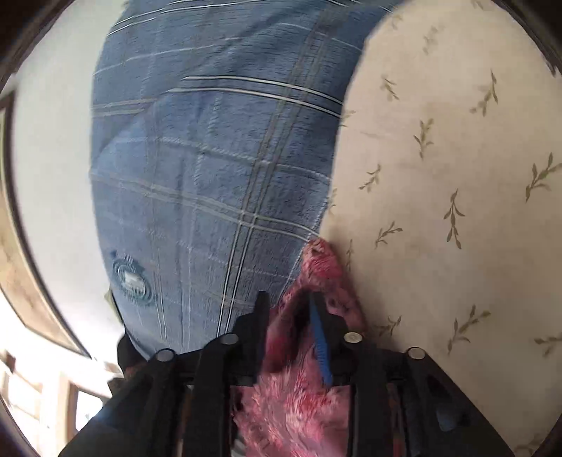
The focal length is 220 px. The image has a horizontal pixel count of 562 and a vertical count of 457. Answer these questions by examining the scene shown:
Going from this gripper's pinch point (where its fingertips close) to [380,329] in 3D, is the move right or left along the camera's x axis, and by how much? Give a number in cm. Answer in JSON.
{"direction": "right", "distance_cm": 6.0}

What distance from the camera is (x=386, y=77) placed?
0.370 ft

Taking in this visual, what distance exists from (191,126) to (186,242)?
0.593 feet

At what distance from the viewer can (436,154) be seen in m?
0.085

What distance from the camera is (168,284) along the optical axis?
0.377 meters

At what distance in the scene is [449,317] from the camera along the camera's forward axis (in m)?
0.073

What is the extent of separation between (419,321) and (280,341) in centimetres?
10.0

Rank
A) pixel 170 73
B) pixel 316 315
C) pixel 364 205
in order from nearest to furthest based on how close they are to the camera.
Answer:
pixel 316 315
pixel 364 205
pixel 170 73

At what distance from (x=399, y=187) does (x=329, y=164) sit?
129 millimetres

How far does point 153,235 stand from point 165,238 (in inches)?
1.01

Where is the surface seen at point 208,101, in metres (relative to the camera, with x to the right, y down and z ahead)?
(-0.092, -0.165, 0.210)

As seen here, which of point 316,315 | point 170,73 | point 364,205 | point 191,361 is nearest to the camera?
point 191,361

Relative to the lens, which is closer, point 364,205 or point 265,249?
point 364,205

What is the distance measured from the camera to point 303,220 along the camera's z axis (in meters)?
0.276

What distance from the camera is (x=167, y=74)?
193 mm

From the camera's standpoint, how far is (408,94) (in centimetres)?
9.7

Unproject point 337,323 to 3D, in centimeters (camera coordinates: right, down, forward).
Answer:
(2.4, 3.9, 9.2)

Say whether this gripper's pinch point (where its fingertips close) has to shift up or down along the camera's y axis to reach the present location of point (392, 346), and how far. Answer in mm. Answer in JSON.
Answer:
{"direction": "down", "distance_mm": 27}

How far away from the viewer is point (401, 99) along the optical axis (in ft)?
0.340

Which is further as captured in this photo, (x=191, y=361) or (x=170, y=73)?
(x=170, y=73)

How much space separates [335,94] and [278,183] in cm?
12.2

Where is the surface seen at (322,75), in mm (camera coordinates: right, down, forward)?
(40, -171, 177)

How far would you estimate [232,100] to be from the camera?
205 mm

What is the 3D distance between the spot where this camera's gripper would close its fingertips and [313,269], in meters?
0.057

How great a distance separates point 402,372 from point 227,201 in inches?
10.30

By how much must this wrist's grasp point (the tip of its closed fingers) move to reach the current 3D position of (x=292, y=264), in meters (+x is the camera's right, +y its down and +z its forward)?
(0.009, 0.000, 0.184)

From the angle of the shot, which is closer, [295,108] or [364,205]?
[364,205]
